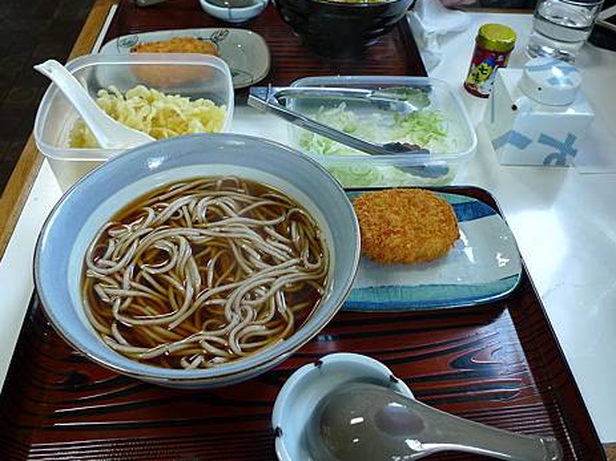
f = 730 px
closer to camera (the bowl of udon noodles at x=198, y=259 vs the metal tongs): bowl of udon noodles
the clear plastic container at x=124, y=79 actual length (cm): 16
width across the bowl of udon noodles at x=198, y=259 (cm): 20
